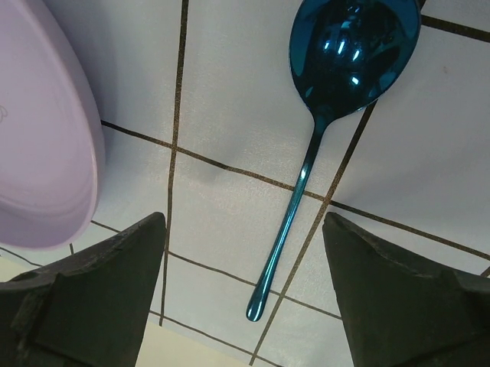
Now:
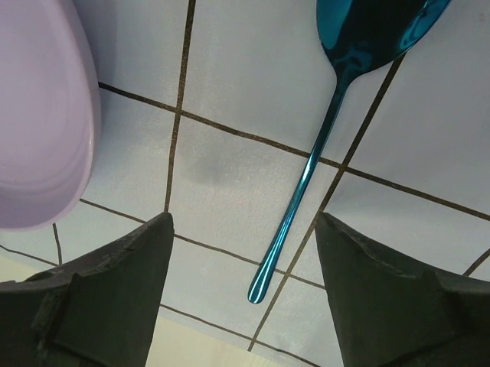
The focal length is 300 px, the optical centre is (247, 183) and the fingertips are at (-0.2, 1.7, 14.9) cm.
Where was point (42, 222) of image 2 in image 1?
[60, 242]
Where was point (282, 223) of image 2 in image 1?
[274, 247]
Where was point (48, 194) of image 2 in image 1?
[64, 217]
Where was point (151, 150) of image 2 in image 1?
[152, 180]
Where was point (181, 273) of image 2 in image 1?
[184, 290]
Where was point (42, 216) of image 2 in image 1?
[60, 237]
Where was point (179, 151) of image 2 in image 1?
[177, 182]
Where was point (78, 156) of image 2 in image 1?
[88, 185]
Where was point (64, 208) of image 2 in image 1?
[78, 229]
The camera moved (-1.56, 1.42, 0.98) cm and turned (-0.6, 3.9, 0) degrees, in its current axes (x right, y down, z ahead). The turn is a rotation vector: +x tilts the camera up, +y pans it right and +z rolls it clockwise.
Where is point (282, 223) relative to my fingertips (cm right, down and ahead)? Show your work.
In image 1: (274, 247)
Lens distortion: small
With the camera's turn undone = (274, 247) rotated by (0.6, -3.9, 0) degrees = (253, 243)
Shift in x = 253 - 282 = -29 px
Pixels from centre = 253 - 247 = 6 px
Depth = (focal length · move right - pixels from centre · move ahead) / shift = (300 · (-1.56) - 6 · 0.98) / (-29) = (-468 - 5.88) / (-29) = -473.88 / (-29) = 16.3 cm
Right of the camera = (x - centre x) · depth / focal length = (282 - 247) · 16.3 / 300 = 1.9 cm
Down from the camera = (y - centre y) · depth / focal length = (223 - 183) · 16.3 / 300 = 2.2 cm
From the fingertips = (right, down, depth) - fingertips = (1.9, 2.2, 16.3) - (-0.2, 1.7, 14.9) = (2.1, 0.5, 1.4) cm
Is that point where the fingertips would close? maybe
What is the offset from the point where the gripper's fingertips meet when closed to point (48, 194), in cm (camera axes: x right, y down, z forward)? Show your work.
In image 1: (64, 217)
Lens distortion: small
With the camera's turn undone = (64, 217) rotated by (0.6, -3.9, 0) degrees = (35, 215)
Shift in y = 215 - 194 = 21 px
Pixels from centre = 215 - 183 = 32 px
Depth = (focal length · move down - pixels from centre · move ahead) / shift = (300 · 1.42 - 32 · 0.98) / 21 = (426 - 31.36) / 21 = 394.64 / 21 = 18.8 cm
Right of the camera = (x - centre x) · depth / focal length = (48 - 247) · 18.8 / 300 = -12.5 cm
Down from the camera = (y - centre y) · depth / focal length = (194 - 183) · 18.8 / 300 = 0.7 cm
From the fingertips = (right, down, depth) - fingertips = (-12.5, 0.7, 18.8) - (-0.2, 1.7, 14.9) = (-12.3, -1.0, 3.9) cm
Is that point where the fingertips would close? no
